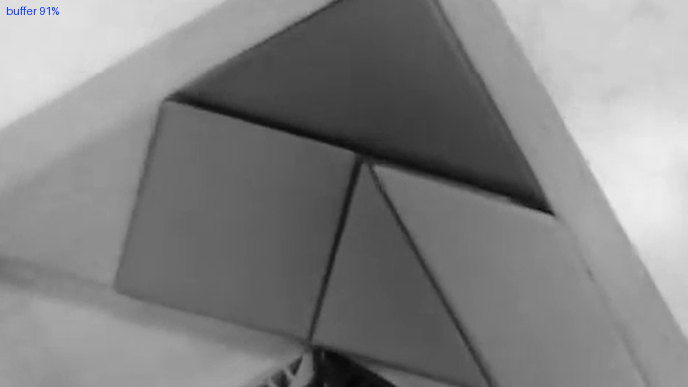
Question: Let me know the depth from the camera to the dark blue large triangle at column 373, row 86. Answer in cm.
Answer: That's 12.1 cm.

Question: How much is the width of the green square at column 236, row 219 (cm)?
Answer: I'd put it at 3.8 cm.

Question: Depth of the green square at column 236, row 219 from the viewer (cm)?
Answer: Approximately 12.0 cm.

